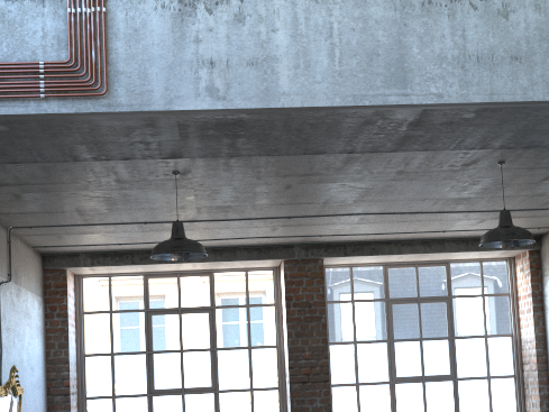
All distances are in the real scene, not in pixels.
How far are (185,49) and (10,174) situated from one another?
12.5 feet

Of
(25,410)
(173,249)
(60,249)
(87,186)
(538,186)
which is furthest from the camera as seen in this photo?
(60,249)

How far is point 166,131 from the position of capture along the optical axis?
225 inches

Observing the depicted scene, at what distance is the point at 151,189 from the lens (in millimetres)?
9552

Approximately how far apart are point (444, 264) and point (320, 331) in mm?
2293

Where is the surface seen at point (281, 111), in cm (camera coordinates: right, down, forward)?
(4, -50, 542)

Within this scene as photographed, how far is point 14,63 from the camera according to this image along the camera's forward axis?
527cm

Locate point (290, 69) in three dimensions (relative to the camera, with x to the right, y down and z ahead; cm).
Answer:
(9, -73, 538)

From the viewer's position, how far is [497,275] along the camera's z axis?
1453 cm

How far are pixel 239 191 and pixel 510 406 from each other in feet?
21.3

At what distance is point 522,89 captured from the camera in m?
5.43

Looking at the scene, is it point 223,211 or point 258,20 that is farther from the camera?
point 223,211

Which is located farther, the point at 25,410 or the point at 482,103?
the point at 25,410

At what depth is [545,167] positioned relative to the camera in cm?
940

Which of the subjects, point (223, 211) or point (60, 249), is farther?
point (60, 249)

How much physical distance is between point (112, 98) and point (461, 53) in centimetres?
188

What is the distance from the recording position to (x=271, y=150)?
628cm

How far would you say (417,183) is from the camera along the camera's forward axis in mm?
9858

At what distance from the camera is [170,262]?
44.1 feet

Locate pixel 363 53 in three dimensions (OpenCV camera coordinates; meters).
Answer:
(0.48, -0.82, 5.42)

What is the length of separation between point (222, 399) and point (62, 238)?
3486 millimetres

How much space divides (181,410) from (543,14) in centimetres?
970

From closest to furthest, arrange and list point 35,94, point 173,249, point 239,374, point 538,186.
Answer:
point 35,94 → point 173,249 → point 538,186 → point 239,374
